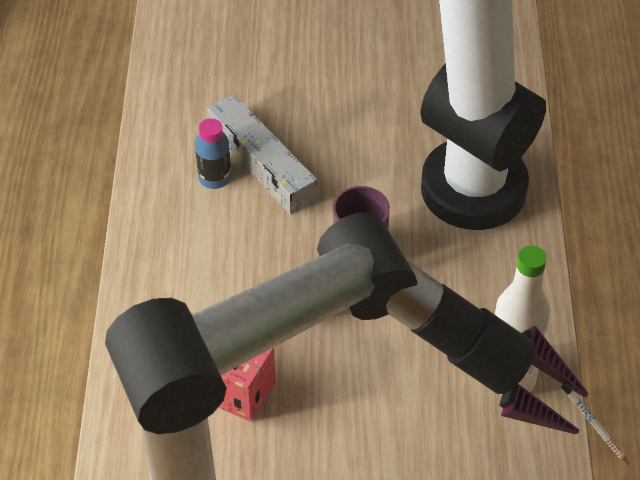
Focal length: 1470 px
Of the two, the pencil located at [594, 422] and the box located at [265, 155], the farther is the box.
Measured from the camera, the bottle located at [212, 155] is 1.88 m away.
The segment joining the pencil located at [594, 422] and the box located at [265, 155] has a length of 0.65 m.
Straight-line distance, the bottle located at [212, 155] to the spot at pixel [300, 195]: 0.12 m.
